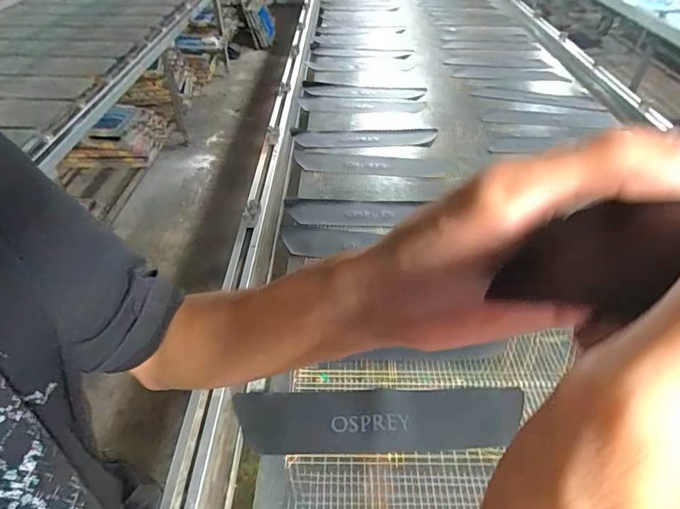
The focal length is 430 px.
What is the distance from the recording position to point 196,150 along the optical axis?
268.2 centimetres

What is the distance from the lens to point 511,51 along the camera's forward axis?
215.8cm

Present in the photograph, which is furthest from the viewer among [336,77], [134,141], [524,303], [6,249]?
[134,141]

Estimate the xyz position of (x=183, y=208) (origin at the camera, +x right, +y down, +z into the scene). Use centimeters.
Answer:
(-85.1, -25.0, 233.4)

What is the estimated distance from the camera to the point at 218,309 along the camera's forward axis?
0.967 feet

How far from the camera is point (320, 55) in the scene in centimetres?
183.3

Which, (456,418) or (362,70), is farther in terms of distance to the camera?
(362,70)

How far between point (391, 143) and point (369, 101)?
360 mm

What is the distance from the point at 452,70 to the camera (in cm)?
190.7

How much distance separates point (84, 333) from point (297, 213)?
0.822 metres

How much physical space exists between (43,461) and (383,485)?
47.7cm

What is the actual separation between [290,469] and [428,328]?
552 mm

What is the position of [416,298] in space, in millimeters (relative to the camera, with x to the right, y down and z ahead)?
(30, 18, 168)

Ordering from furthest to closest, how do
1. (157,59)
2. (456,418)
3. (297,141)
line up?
(157,59), (297,141), (456,418)

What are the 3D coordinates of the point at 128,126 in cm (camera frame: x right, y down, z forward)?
(-111.4, -67.4, 226.2)

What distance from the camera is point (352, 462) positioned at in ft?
2.112

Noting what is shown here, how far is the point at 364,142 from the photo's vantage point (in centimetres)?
130.5

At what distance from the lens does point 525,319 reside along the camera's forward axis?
0.162 meters

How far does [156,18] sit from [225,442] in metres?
2.330

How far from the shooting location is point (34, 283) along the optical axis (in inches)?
10.23

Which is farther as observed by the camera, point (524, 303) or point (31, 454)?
point (31, 454)

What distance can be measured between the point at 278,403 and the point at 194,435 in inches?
5.42

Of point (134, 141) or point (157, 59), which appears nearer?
point (134, 141)
